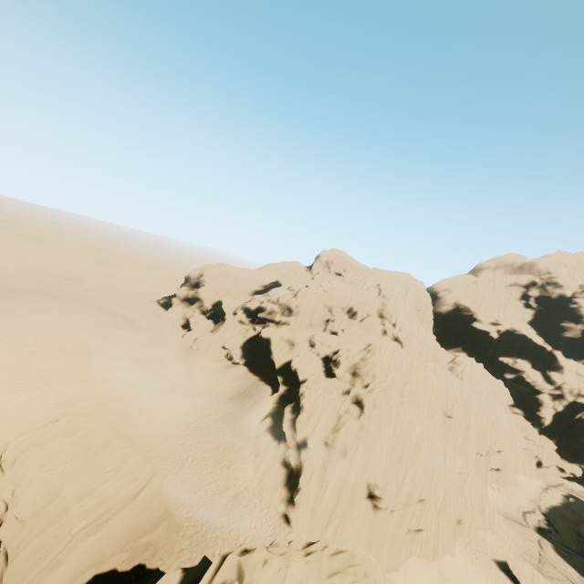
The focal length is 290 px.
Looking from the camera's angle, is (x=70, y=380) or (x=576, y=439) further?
(x=576, y=439)

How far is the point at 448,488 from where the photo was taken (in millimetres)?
29375

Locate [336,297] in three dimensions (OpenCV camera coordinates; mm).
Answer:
(8213, 931, 54188)

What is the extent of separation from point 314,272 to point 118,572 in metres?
56.9

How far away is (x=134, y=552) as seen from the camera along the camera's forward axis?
54.5 ft

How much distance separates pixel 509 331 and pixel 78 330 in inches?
3051

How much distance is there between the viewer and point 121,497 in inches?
668

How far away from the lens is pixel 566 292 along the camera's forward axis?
6128cm

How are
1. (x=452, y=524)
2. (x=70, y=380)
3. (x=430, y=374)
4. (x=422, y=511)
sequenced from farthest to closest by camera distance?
(x=430, y=374) → (x=452, y=524) → (x=70, y=380) → (x=422, y=511)

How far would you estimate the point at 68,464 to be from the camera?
16.6 m

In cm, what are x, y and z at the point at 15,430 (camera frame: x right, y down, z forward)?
(-1951, 977, 2064)

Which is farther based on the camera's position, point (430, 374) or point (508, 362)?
point (508, 362)

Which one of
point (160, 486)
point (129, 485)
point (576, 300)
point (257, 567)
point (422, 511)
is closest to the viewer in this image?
point (257, 567)

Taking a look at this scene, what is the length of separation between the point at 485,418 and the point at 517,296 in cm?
3548

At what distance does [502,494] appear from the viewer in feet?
135

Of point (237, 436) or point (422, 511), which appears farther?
point (237, 436)

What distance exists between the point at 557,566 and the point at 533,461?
78.7ft

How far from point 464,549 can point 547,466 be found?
3574 cm

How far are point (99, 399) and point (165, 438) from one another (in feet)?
23.7

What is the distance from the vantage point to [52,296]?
52406 millimetres

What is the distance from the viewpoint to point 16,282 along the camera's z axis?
207ft

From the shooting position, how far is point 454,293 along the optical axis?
68688 mm

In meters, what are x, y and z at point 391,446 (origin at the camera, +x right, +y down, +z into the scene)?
(9.06, 14.16, 26.73)
